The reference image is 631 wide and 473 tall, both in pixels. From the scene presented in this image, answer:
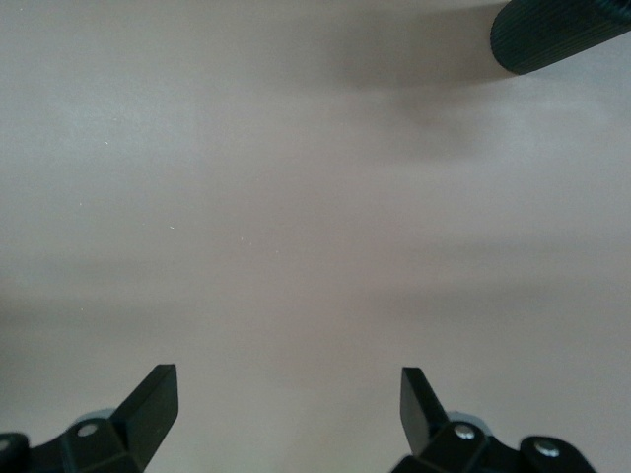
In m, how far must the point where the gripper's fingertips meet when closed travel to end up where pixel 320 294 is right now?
0.412

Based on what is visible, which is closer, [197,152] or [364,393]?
[197,152]

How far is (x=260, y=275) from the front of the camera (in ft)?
1.858

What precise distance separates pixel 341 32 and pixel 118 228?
0.413m

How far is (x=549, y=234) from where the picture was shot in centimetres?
56.7

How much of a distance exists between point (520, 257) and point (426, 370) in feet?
0.742

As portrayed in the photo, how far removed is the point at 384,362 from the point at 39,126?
1.975ft

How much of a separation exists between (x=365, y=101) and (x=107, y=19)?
0.355m

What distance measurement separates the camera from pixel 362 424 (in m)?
0.620

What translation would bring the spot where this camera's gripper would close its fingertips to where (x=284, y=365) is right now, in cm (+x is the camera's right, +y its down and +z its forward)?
(-4.2, 13.9, 43.2)

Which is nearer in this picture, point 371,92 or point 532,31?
point 532,31

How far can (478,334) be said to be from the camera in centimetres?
59.5

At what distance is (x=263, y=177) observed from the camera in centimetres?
53.9

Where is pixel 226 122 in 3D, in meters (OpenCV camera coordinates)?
(-0.126, -0.159, 0.523)

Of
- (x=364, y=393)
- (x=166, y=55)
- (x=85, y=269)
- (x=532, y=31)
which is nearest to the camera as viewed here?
(x=532, y=31)

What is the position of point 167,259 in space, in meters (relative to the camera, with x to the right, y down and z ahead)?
(-0.221, 0.032, 0.557)

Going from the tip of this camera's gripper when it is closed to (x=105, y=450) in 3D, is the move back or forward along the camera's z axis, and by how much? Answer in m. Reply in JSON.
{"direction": "back", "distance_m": 0.066}

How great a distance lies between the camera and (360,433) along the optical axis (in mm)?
623

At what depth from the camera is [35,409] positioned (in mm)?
598

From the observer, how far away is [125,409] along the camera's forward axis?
0.385 feet

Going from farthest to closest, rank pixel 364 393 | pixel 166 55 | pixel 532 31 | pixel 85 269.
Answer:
pixel 364 393 → pixel 85 269 → pixel 166 55 → pixel 532 31

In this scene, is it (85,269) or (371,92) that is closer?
(371,92)

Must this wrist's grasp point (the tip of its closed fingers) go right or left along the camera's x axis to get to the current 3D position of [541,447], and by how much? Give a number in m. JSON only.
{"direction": "right", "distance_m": 0.067}

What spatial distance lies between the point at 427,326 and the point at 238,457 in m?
0.379

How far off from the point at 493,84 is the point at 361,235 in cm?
27.7

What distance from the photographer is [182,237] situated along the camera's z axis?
1.811ft

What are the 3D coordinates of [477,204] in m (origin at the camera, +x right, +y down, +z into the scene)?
(0.233, -0.049, 0.556)
